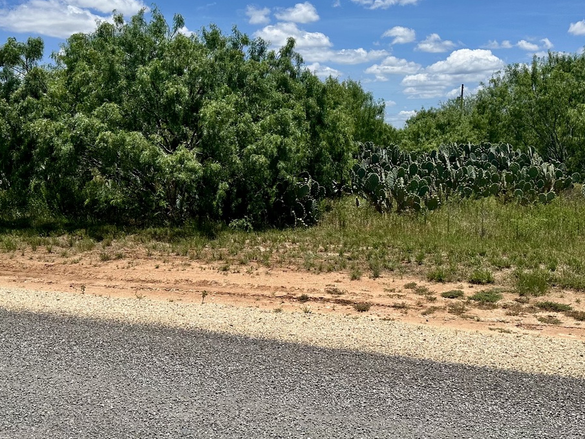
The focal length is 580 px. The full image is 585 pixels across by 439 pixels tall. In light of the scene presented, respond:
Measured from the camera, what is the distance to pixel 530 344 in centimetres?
548

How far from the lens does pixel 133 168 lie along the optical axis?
1176 cm

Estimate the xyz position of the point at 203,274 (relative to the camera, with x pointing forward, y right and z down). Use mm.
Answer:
(8531, -1288, 788)

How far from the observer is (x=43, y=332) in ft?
18.6

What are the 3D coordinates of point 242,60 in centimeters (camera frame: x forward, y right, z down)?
(1275, -111, -353)

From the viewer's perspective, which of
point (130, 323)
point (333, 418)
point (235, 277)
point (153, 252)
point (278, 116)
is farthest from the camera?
point (278, 116)

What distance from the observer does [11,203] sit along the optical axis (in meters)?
13.6

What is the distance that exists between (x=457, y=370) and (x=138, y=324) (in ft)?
10.3

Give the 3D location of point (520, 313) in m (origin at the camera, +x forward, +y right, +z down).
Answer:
(6.58, 2.54, 1.04)

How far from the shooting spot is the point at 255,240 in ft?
34.7

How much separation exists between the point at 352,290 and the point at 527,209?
274 inches

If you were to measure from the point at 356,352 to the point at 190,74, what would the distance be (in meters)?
8.09

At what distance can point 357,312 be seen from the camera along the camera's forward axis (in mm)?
6701

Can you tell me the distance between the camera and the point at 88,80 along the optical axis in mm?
11746

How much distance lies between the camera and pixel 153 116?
11.7 meters

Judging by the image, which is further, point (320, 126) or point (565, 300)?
point (320, 126)

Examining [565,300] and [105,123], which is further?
[105,123]

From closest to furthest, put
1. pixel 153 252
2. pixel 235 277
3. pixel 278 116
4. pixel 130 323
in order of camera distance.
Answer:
pixel 130 323
pixel 235 277
pixel 153 252
pixel 278 116

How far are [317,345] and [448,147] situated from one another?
551 inches

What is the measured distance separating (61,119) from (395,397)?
9.38 metres

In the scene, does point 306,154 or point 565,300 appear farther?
point 306,154

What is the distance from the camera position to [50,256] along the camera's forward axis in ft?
31.7

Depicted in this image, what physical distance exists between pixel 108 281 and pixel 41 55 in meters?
6.97
